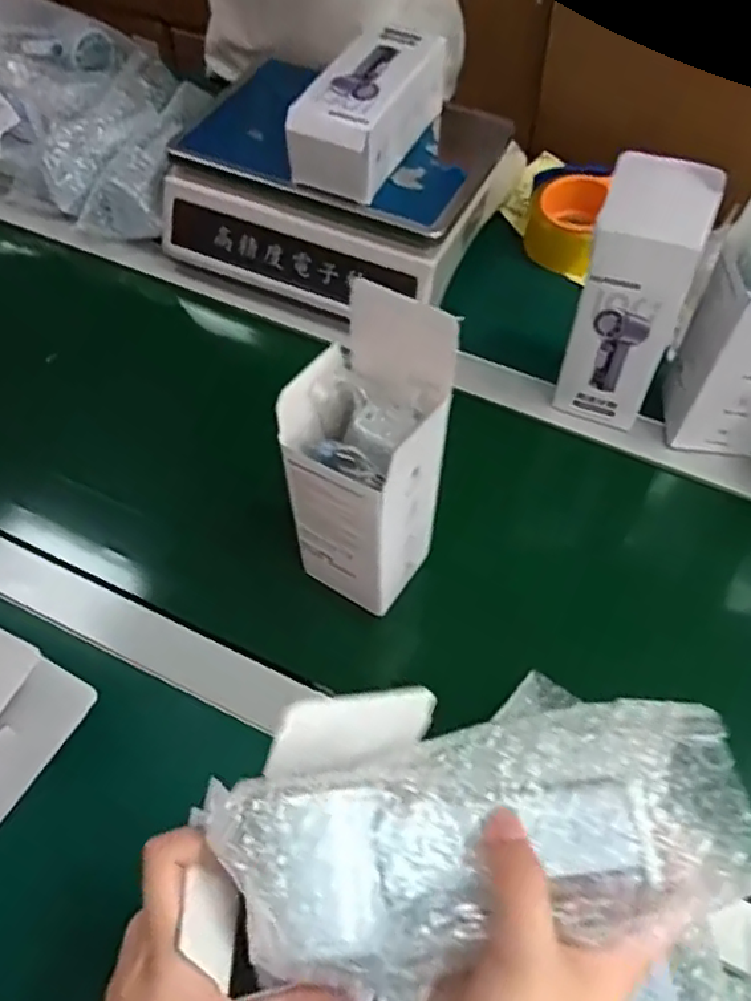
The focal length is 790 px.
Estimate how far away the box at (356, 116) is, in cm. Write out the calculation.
Opposite edges: (427, 33), (308, 187)
True size: about 16.9 cm
Size in the image = sqrt((427 - 308)^2 + (187 - 33)^2) = 195 px
Depth = focal length * true size / size in the image = 790 * 16.9 / 195 = 68.5 cm
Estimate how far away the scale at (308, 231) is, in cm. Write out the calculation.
Opposite edges: (169, 146), (486, 224)
True size: about 31.3 cm
Size in the image = sqrt((486 - 169)^2 + (224 - 146)^2) = 326 px
Depth = focal length * true size / size in the image = 790 * 31.3 / 326 = 75.8 cm
